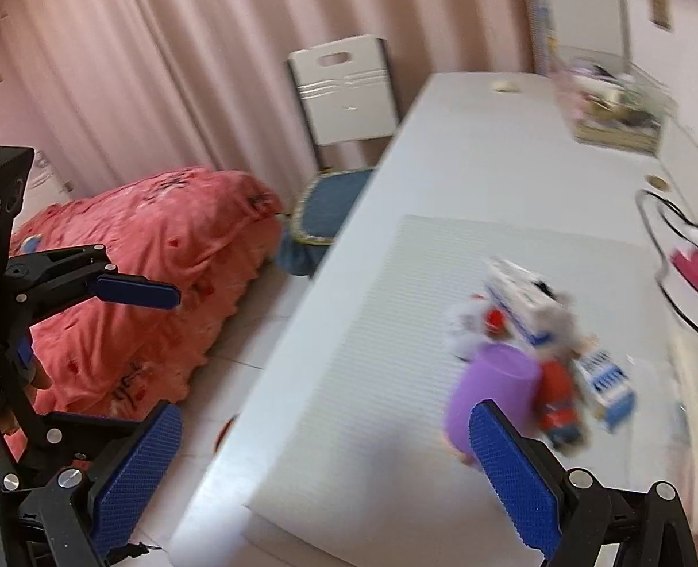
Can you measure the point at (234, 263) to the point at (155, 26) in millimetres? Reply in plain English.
A straight line from the point at (234, 263) to the point at (155, 26) would be 1200 millimeters long.
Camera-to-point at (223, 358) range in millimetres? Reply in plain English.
In camera coordinates, the point at (223, 358) has a depth of 1337 millimeters.
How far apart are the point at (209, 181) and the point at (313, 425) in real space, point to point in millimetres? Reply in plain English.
The point at (209, 181) and the point at (313, 425) sit about 1247 millimeters from each other.
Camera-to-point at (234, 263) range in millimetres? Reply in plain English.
The depth of the point at (234, 263) is 1377 millimeters.
